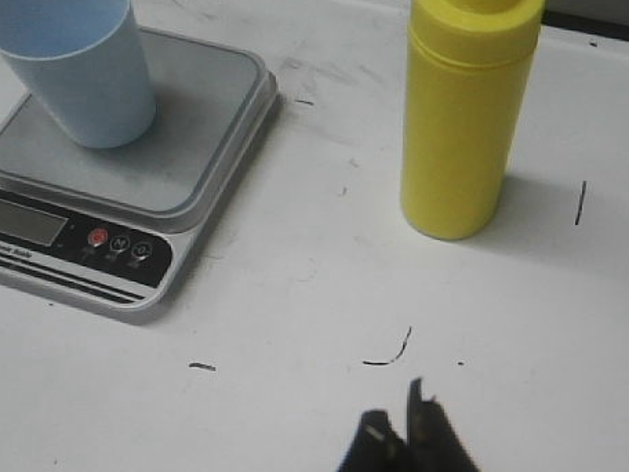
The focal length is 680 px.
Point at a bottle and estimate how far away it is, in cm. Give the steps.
Position in the image: (464, 113)
Edges: (408, 67), (521, 105)
Size in pixels = √((521 - 408)² + (105 - 67)²) = 119 px
Actual size ≈ 6.2 cm
Depth = focal length · actual size / size in pixels = 680 · 6.2 / 119 = 35.4 cm
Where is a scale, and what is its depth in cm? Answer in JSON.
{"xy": [108, 195], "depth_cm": 40.8}
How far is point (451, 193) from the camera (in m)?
0.400
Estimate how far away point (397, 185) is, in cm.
46.3
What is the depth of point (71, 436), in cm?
37.0
